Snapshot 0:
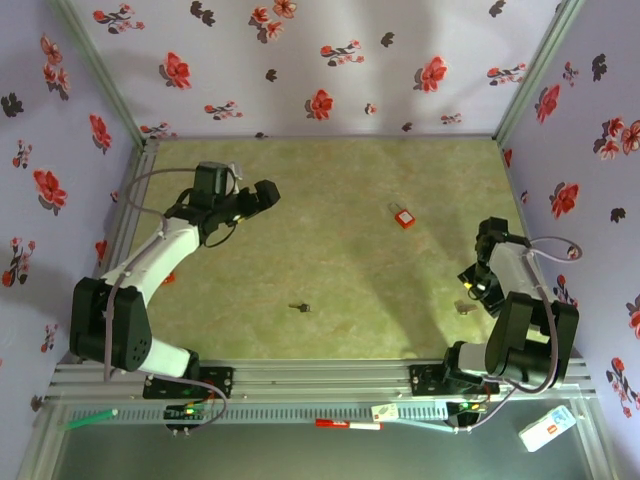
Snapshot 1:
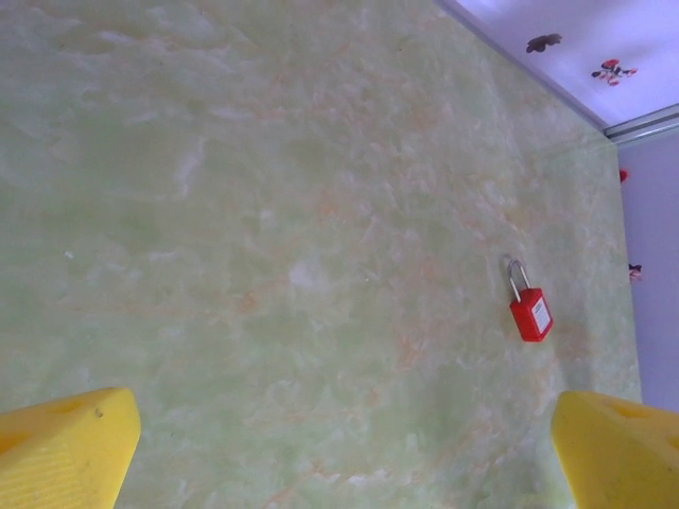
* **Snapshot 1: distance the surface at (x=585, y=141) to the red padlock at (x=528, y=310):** 36.0 cm
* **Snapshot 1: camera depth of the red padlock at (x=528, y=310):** 42.8 cm
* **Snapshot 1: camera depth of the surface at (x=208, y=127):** 26.1 cm
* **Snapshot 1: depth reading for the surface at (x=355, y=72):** 34.8 cm
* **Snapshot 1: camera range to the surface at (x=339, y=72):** 33.7 cm
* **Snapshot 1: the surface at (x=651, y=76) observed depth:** 60.0 cm
